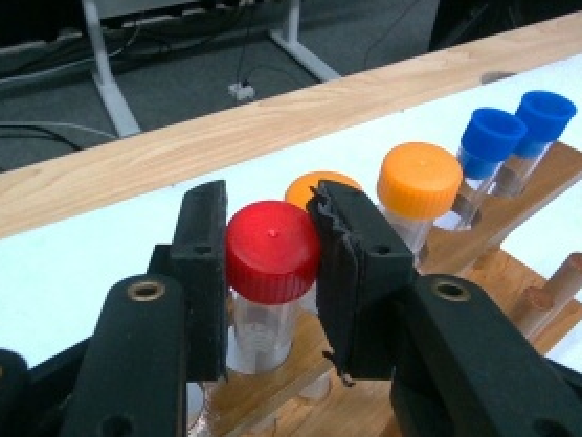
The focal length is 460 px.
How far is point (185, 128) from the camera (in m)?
0.40
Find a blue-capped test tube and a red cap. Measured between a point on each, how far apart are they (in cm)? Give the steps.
Blue-capped test tube: pixel (547, 109), depth ~ 14.8 cm
Red cap: pixel (273, 245), depth ~ 9.1 cm
Gap in the image plane ~ 10.4 cm
Depth gap = 14.8 - 9.1 = 5.7 cm
Straight-line distance = sqrt(gap in the image plane**2 + depth gap**2) = sqrt(10.4**2 + 5.7**2) = 11.9 cm
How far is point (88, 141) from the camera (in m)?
1.43
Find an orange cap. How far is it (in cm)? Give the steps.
Pixel: (421, 174)
Opposite edges: (381, 168), (454, 193)
Apparent size = sqrt((454 - 381)**2 + (193 - 168)**2) = 77 px
Actual size ~ 2.0 cm
Depth = focal length * actual size / apparent size = 460 * 2.0 / 77 = 11.9 cm
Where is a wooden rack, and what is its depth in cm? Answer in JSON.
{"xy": [344, 425], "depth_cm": 17.8}
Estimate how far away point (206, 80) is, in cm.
166.7
